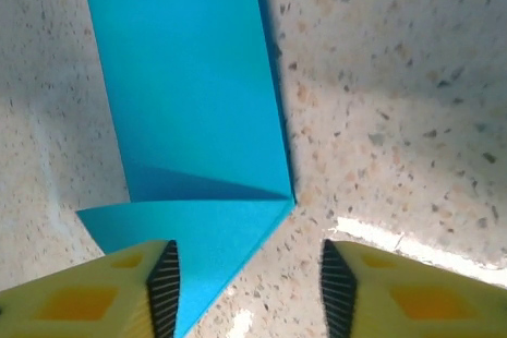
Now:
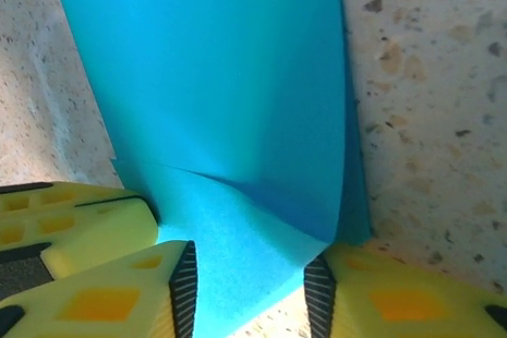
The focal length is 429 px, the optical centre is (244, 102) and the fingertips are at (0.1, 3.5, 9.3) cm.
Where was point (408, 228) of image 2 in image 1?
[315, 196]
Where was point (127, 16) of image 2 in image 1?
[150, 71]
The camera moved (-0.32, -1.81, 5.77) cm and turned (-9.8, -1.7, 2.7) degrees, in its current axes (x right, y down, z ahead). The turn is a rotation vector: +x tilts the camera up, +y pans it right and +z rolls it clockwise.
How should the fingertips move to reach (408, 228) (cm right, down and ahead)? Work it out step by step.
Match in image 1: (315, 196)
Lens distortion: small
With the camera's turn undone = (315, 196) rotated by (9.8, 1.7, -2.7) degrees = (329, 118)
Shift in y = 118 − 228 = -110 px
Pixels from centre = 118 − 102 = 16 px
Depth = (focal length × move down − pixels from centre × move ahead) / shift = (429 × (-1.81) − 16 × 5.77) / (-110) = (-776.49 − 92.32) / (-110) = -868.81 / (-110) = 7.9 cm
Right of the camera = (x − centre x) × depth / focal length = (408 − 244) × 7.9 / 429 = 3.0 cm
Down from the camera = (y − centre y) × depth / focal length = (228 − 102) × 7.9 / 429 = 2.3 cm
From the fingertips = (right, down, depth) − fingertips = (3.0, 2.3, 7.9) − (0.1, 3.5, 9.3) = (2.9, -1.2, -1.4) cm
Would closing now pinch that exact spot? maybe
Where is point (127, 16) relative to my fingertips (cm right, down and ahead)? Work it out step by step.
Match in image 1: (150, 71)
Lens distortion: small
With the camera's turn undone = (150, 71) rotated by (9.8, 1.7, -2.7) degrees = (158, 0)
Shift in x = 158 − 127 = 31 px
Pixels from centre = 158 − 244 = -86 px
Depth = (focal length × move right − pixels from centre × move ahead) / shift = (429 × (-0.32) − (-86) × 5.77) / 31 = (-137.28 − (-496.22)) / 31 = 358.94 / 31 = 11.6 cm
Right of the camera = (x − centre x) × depth / focal length = (127 − 244) × 11.6 / 429 = -3.2 cm
Down from the camera = (y − centre y) × depth / focal length = (16 − 102) × 11.6 / 429 = -2.3 cm
From the fingertips = (right, down, depth) − fingertips = (-3.2, -2.3, 11.6) − (0.1, 3.5, 9.3) = (-3.3, -5.8, 2.3) cm
Would closing now pinch that exact spot? no
